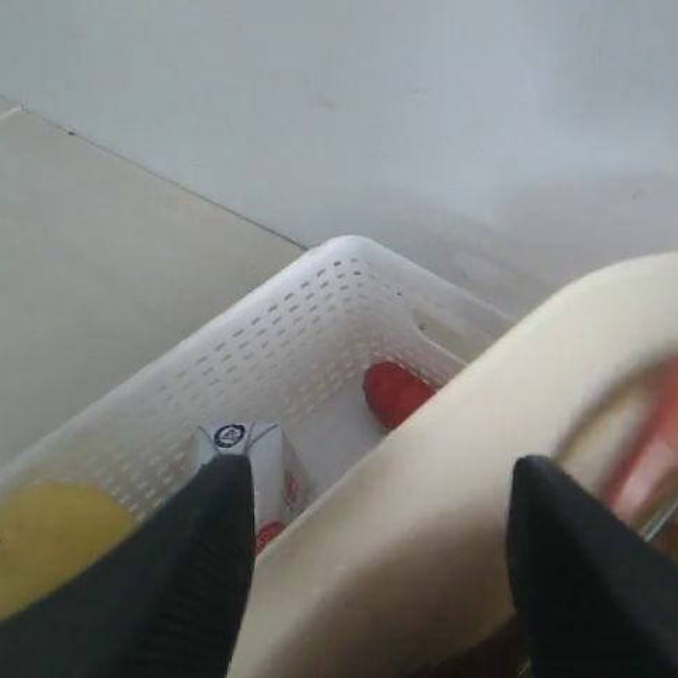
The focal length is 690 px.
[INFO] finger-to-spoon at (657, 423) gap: 6.0 inches
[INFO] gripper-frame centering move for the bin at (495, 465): Right: 1.4 inches, down: 1.8 inches
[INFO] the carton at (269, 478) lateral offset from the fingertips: Left: 1.9 inches
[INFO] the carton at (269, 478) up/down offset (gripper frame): Down: 3.9 inches
